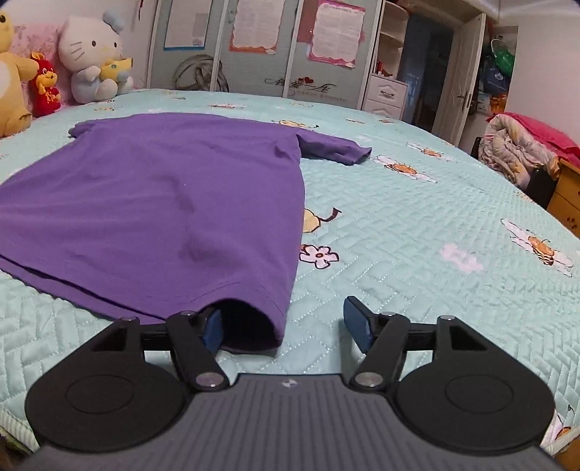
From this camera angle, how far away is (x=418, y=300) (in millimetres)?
182

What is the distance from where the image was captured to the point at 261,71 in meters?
2.100

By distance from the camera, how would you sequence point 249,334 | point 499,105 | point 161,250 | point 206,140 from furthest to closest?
point 499,105 → point 206,140 → point 161,250 → point 249,334

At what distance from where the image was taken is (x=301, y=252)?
0.697 feet

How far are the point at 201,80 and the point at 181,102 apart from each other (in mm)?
1574

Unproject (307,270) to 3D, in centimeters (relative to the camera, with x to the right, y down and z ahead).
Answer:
(1.2, 2.5, 19.6)

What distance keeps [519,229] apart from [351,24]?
235.2 centimetres

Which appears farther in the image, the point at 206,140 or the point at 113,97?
the point at 113,97

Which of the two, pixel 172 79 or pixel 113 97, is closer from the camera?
pixel 113 97

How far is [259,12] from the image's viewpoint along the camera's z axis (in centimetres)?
177.0

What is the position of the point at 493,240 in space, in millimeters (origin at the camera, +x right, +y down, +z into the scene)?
(287, 6, 302)

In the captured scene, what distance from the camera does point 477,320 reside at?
0.168 meters

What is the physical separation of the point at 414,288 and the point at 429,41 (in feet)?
13.472

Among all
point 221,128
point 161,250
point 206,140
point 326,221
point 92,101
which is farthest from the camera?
point 92,101

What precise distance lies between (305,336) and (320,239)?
108mm

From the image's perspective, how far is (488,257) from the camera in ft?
0.848

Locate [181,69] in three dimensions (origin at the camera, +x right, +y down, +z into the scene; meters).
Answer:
(-1.029, -1.569, 2.035)

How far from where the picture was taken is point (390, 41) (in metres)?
2.032

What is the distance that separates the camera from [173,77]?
207.3cm

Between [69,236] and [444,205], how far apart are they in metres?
0.474

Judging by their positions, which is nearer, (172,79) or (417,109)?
(172,79)

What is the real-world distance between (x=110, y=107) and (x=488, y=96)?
125.34 inches

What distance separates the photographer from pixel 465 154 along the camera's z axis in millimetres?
965
